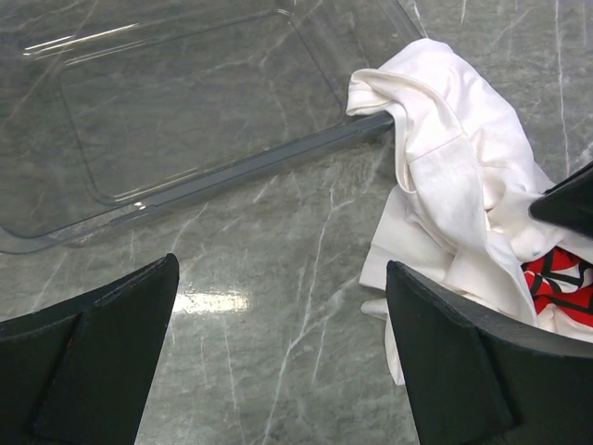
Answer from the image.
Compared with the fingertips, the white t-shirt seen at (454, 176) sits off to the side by 5.7 inches right.
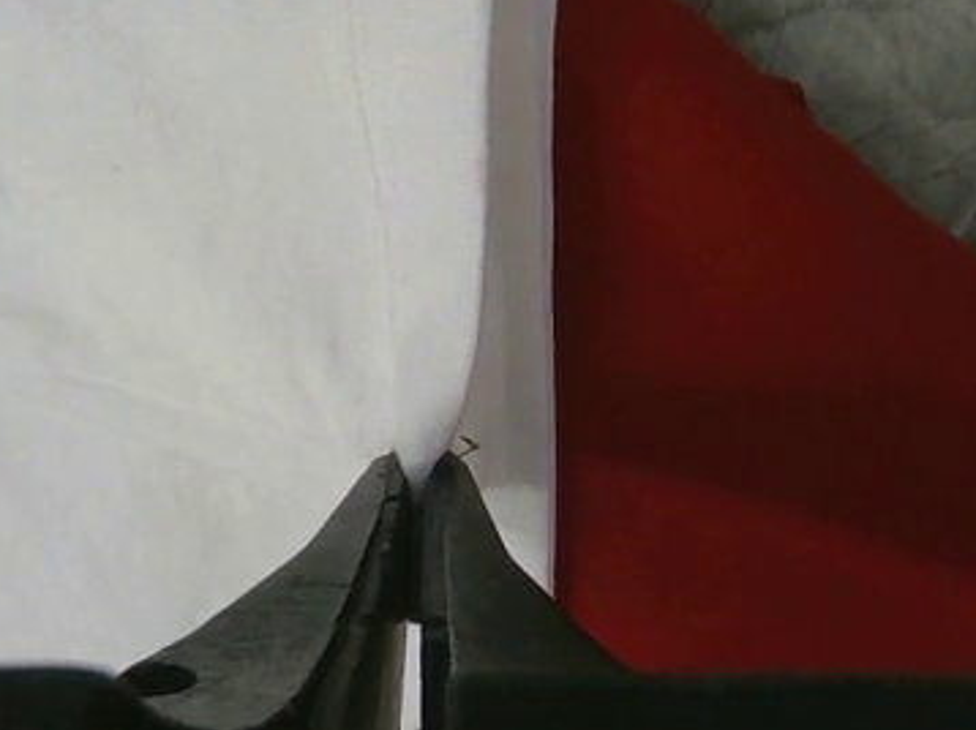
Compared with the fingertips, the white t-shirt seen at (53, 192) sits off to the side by 2.3 inches left.
